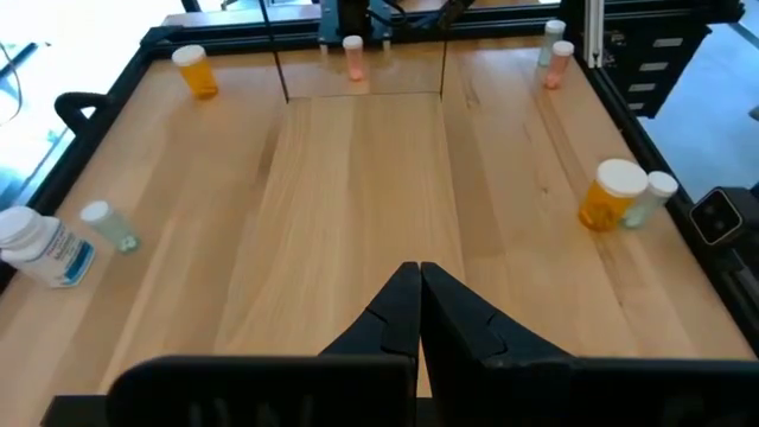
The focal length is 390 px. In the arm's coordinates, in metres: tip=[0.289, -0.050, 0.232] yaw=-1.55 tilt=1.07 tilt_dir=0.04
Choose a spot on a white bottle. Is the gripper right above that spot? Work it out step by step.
White bottle: at (45, 250)
Where the gripper would land: below the picture
Gap right in the picture ≈ -0.338 m
Gap up in the picture ≈ 0.154 m
Picture right, in the arm's axes = (cos(yaw), sin(yaw)) = (cos(-1.55), sin(-1.55)) = (0.021, -1.000)
Picture up, in the arm's axes = (-sin(yaw), cos(yaw)) = (1.000, 0.021)
Move = gap right * picture right + gap up * picture up = -0.338 * (0.021, -1.000) + 0.154 * (1.000, 0.021) = (0.147, 0.341) m
Goal = tip + move = (0.289, -0.050) + (0.147, 0.341) = (0.436, 0.291) m
Length of the move = sqrt(0.147^2 + 0.341^2) = 0.371 m
Lined up (within 0.02 m)? 0.371 >= 0.02, so no
